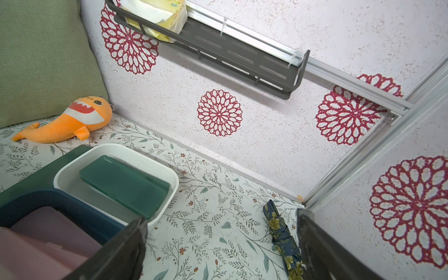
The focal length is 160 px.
Right now, the blue bin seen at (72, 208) is 39.8 cm from the gripper tips.
In the tool frame, the up-or-down offset from the tool line to the blue floral cloth strip is 33.0 cm down.
The forward offset of the dark green case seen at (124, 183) from the gripper's fingertips along the gripper's pointing direction is 23.3 cm.
The side offset from the fingertips to the dark green case works out to 24.6 cm to the left.
The remaining forward travel before the fingers are even with the blue floral cloth strip is 21.8 cm.
